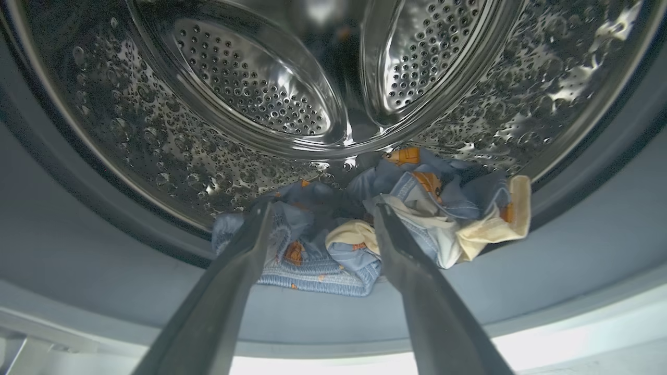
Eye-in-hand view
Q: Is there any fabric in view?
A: Yes, there is some crumpled fabric at the opening.
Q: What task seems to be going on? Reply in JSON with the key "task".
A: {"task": "loading or unloading laundry in a washing machine"}
Q: Tell me how far into the scene point 184,241 sits, measured from the camera.
A: It's roughly 20.9 cm from the lens.
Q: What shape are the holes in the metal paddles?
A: Small and round
Q: Depth of the grey gasket at pixel 78,250 from the viewer?
A: I'd estimate 13.5 cm.
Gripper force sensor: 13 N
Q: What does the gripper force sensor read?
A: 13 N
